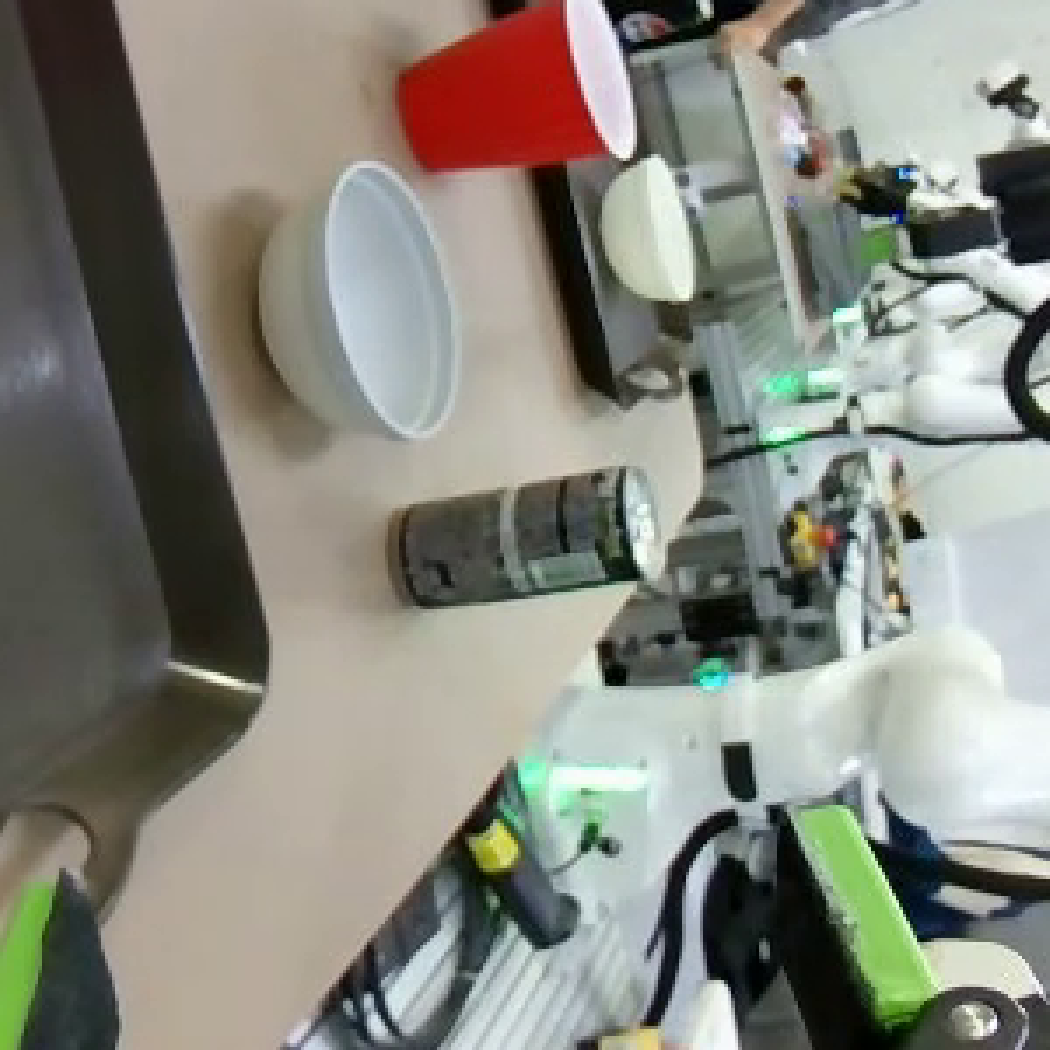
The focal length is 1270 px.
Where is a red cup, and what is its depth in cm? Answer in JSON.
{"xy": [537, 92], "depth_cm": 57.7}
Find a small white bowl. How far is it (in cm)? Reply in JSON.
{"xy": [379, 267], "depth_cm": 53.3}
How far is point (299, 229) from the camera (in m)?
0.468
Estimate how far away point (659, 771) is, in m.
1.022
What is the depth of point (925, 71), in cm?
378.6
